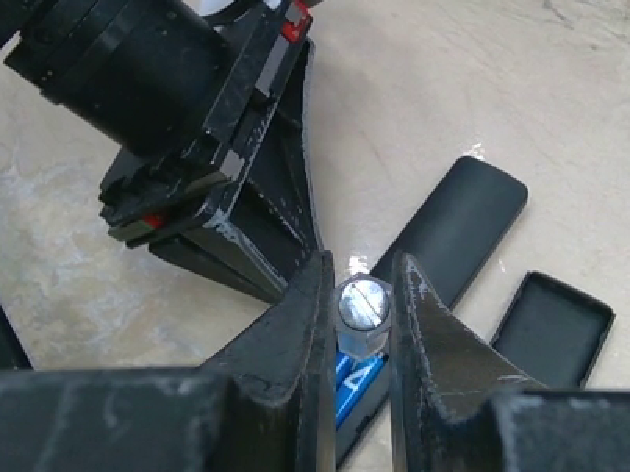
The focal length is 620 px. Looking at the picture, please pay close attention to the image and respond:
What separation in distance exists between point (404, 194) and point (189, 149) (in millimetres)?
130

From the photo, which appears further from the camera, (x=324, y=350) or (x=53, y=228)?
(x=53, y=228)

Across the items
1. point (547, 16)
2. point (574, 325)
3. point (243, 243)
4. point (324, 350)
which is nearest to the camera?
point (324, 350)

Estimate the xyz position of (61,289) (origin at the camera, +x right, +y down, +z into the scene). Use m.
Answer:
(-0.119, 0.025, 0.302)

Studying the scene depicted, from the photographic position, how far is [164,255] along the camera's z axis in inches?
9.66

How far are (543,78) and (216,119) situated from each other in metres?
0.196

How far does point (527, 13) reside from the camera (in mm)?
336

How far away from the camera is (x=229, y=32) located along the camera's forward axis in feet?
0.778

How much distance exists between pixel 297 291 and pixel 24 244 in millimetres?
246

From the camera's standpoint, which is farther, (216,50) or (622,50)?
(622,50)

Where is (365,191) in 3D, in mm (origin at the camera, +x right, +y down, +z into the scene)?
(25, -22, 300)

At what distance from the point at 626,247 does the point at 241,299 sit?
0.574 feet

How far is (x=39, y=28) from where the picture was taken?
0.192 meters

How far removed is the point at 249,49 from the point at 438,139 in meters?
0.126

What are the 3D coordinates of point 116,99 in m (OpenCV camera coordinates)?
(-0.066, -0.046, 0.207)

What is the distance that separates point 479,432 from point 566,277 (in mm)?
242

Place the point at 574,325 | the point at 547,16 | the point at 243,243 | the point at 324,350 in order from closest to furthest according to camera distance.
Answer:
the point at 324,350
the point at 243,243
the point at 574,325
the point at 547,16

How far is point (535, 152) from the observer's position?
295 millimetres

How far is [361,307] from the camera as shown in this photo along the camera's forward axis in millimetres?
125

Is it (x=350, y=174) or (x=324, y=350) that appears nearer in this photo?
(x=324, y=350)

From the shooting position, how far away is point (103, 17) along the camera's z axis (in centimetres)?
19.4

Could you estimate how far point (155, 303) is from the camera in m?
0.291

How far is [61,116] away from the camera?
354 mm
